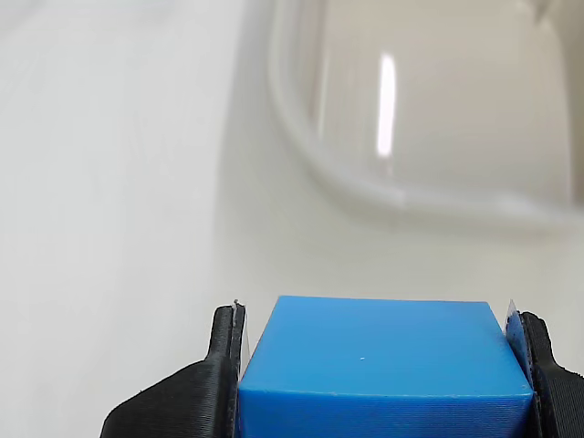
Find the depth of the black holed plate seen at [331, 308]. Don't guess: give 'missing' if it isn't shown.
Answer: missing
Find the white bin. Give the pixel, then the depth in cm. Don't guess: give 'missing' if it isn't shown.
Answer: [365, 182], 31.6 centimeters
